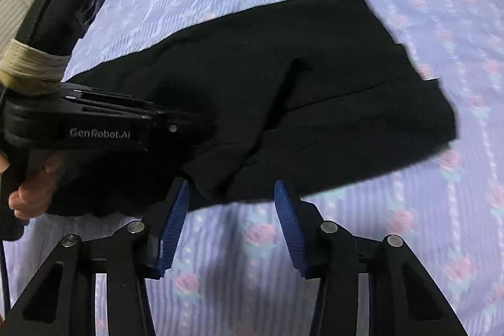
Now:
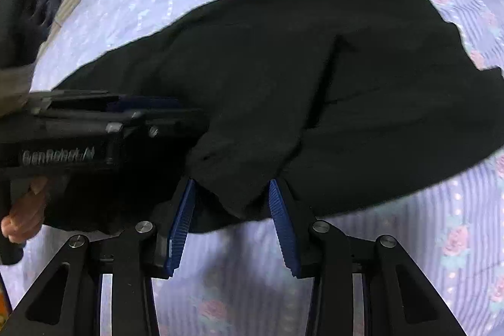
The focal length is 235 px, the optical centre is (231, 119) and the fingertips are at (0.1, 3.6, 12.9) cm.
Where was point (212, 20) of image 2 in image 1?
[195, 41]
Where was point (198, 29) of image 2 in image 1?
[182, 48]
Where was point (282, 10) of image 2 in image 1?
[252, 33]
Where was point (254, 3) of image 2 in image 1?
[230, 27]
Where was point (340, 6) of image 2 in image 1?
[300, 29]
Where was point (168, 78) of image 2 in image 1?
[155, 88]
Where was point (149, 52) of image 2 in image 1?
[139, 66]
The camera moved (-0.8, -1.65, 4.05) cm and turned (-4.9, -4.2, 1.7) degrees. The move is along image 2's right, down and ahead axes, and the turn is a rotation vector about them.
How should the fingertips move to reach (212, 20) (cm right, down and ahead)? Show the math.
Same point in image 1: (195, 41)
Lens distortion: small
With the camera's turn undone = (195, 41) rotated by (4.9, 4.2, -1.7) degrees = (209, 20)
Shift in x = 209 - 212 = -3 px, too small to triangulate
Estimated depth ≈ 20.8 cm
Right of the camera ≈ -1.8 cm
Down from the camera ≈ -9.4 cm
Offset = (right, down, depth) - fingertips = (-1.8, -9.4, 20.8) - (0.1, 3.6, 12.9) = (-1.9, -13.0, 7.9) cm
If I closed now, would that point be between the fingertips? no
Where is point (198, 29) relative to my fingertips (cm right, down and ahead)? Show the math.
Same point in image 1: (182, 48)
Lens distortion: small
With the camera's turn undone = (182, 48) rotated by (4.9, 4.2, -1.7) degrees = (196, 28)
Shift in x = 196 - 198 = -2 px, too small to triangulate
Estimated depth ≈ 20.8 cm
Right of the camera ≈ -3.1 cm
Down from the camera ≈ -8.5 cm
Offset = (right, down, depth) - fingertips = (-3.1, -8.5, 20.8) - (0.1, 3.6, 12.9) = (-3.2, -12.1, 7.9) cm
If I closed now, would that point be between the fingertips? no
